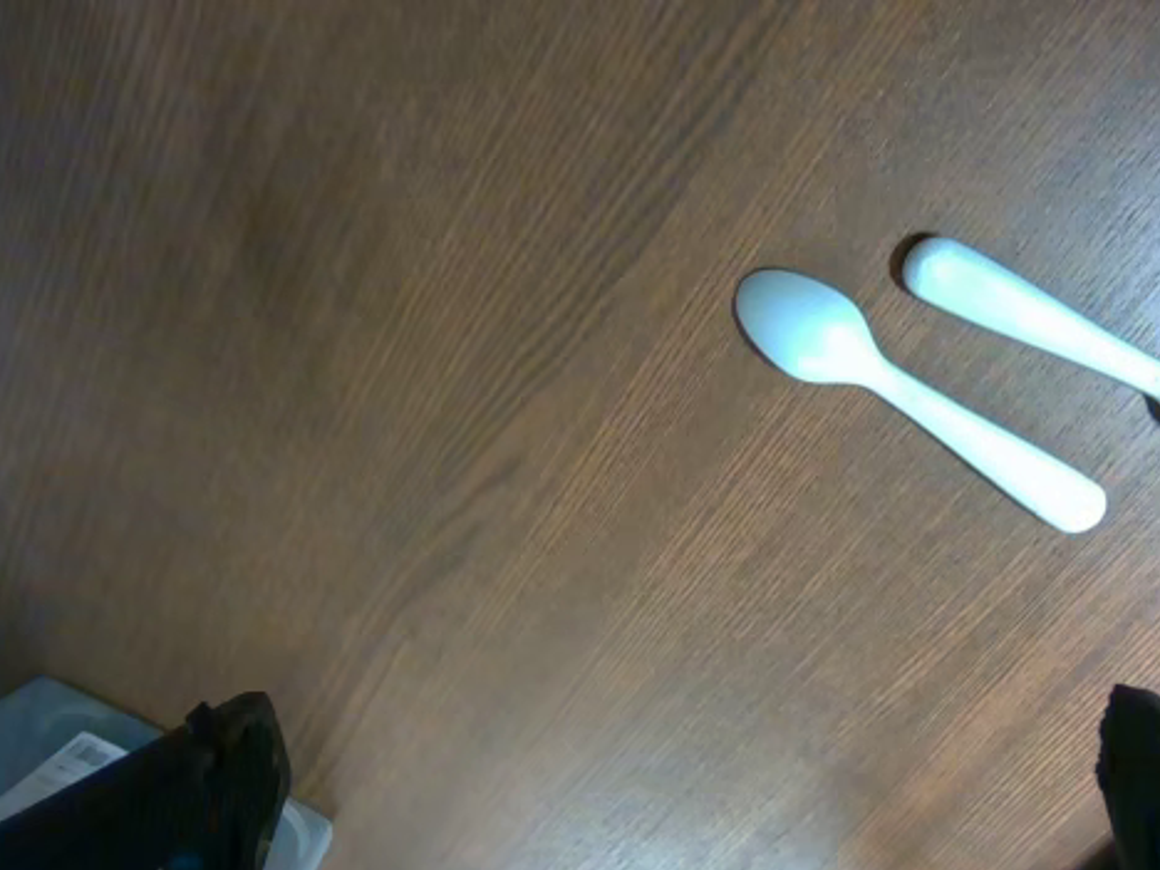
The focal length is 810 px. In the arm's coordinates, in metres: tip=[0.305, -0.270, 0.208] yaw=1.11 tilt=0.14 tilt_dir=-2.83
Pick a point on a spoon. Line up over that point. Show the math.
Spoon: pixel (804, 323)
Spot straight below the gripper: (732, 350)
Gap right in the picture ~ 0.026 m
Gap up in the picture ~ 0.013 m
Picture right, in the arm's axes = (cos(yaw), sin(yaw)) = (cos(1.11), sin(1.11)) = (0.445, 0.896)
Picture up, in the arm's axes = (-sin(yaw), cos(yaw)) = (-0.896, 0.445)
Move = gap right * picture right + gap up * picture up = 0.026 * (0.445, 0.896) + 0.013 * (-0.896, 0.445) = (0.000, 0.029) m
Goal = tip + move = (0.305, -0.270) + (0.000, 0.029) = (0.305, -0.241) m
Distance to move = sqrt(0.000**2 + 0.029**2) = 0.029 m
Lined up before the move (within 0.02 m)? 0.029 >= 0.02, so no
